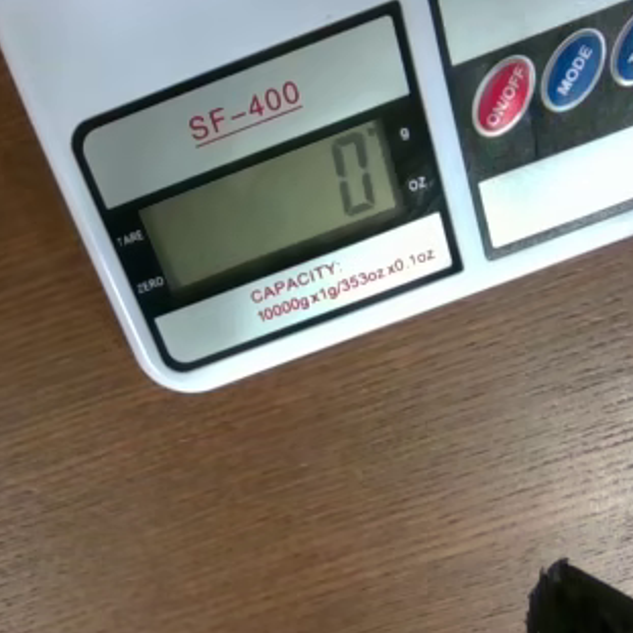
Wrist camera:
breadth of the red button at (505, 92):
1.1 cm.
